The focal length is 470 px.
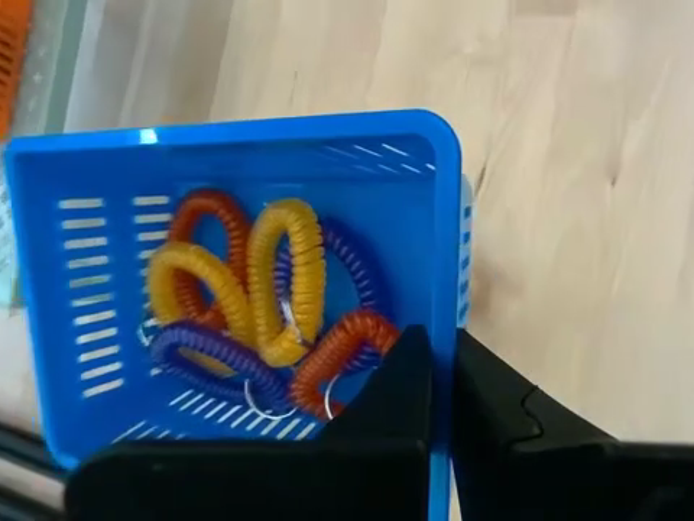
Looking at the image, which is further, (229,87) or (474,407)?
(229,87)

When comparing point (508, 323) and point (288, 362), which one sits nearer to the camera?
point (288, 362)

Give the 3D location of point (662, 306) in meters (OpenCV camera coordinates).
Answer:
(0.219, 0.032, 0.305)

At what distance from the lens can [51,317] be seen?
16.1 cm

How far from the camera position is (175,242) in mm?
179

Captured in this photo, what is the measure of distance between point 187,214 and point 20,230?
50 mm

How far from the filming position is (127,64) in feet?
1.44

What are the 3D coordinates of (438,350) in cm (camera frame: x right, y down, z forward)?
(1.8, 1.7, 8.9)

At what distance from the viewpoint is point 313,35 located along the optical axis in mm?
396

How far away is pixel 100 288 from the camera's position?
173mm

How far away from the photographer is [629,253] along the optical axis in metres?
0.31

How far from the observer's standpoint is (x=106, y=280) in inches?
6.87

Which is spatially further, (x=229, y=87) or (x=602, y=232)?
(x=229, y=87)

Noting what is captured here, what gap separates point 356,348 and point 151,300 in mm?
84

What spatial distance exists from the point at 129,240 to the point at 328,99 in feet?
0.82

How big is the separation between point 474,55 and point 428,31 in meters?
0.04

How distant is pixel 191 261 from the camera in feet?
0.55
